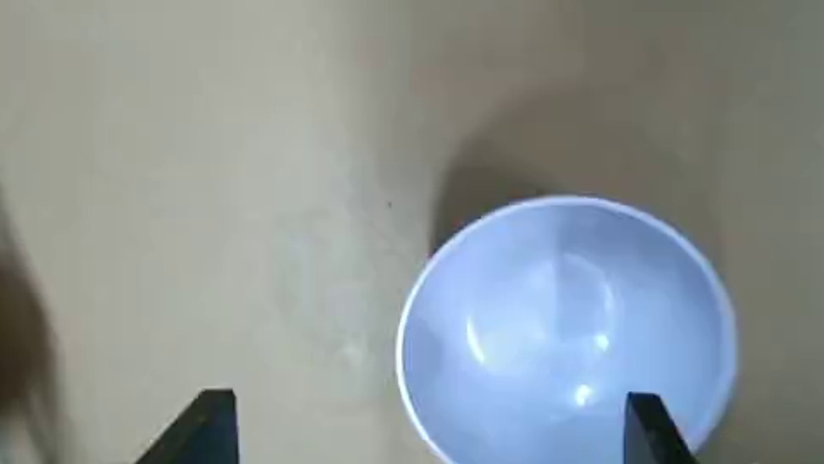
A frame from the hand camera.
How deep is the bowl at (561,306) relative to the fingertips, in the gripper's pointing direction? A rough figure will do. Answer in a sentence.
=> The approach-axis offset between the TCP and the bowl at (561,306) is 145 millimeters.
How far do the fingertips need to slide left or right to match up with the bowl at (561,306)? A rough figure will do. Answer in a sentence.
=> The off-center distance of the bowl at (561,306) from the gripper centerline is 47 millimeters to the right.
